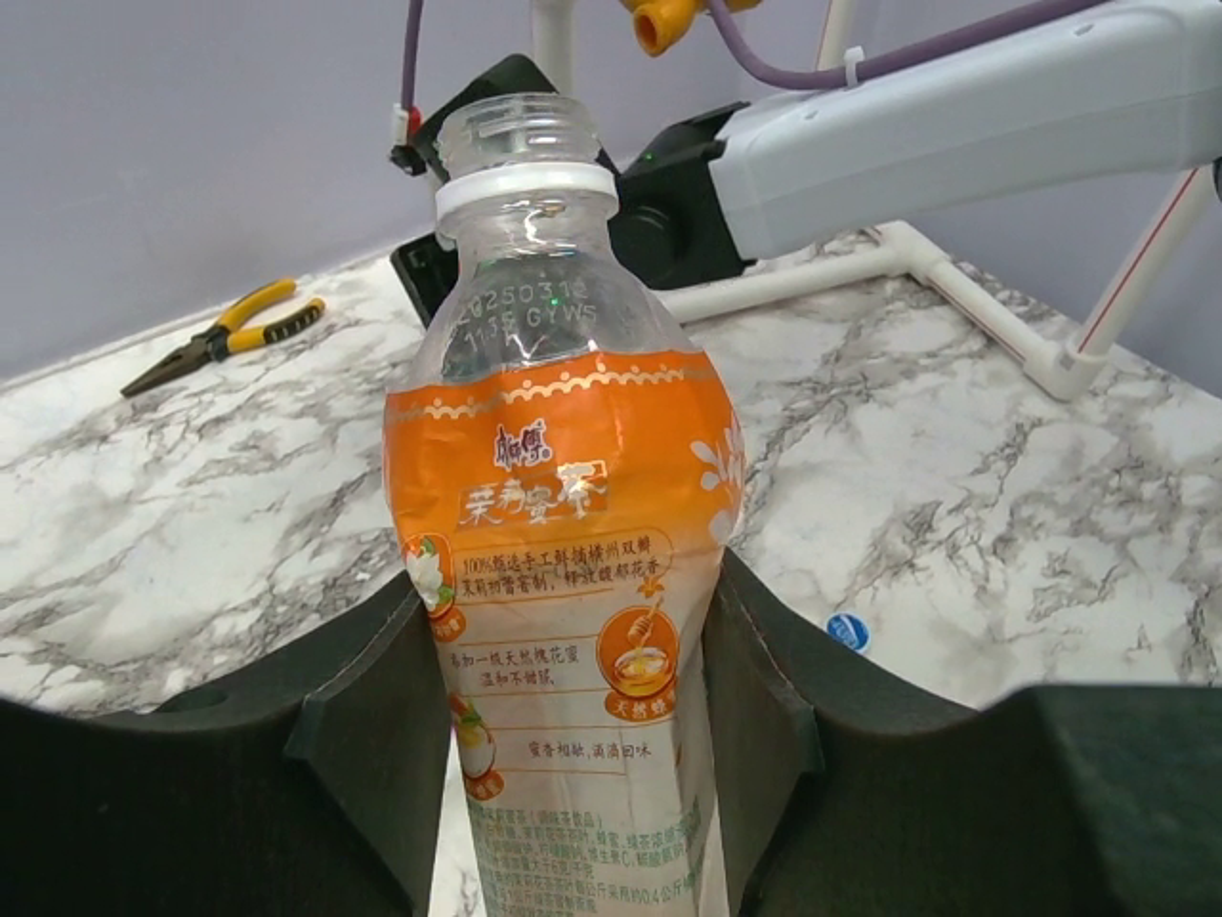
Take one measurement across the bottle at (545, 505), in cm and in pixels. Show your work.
True span ≈ 5.3 cm
Edges: (390, 505), (737, 505)
Span in pixels = 737 − 390 = 347 px
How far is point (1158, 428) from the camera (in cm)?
60.0
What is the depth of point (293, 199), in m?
0.631
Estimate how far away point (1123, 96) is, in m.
0.248
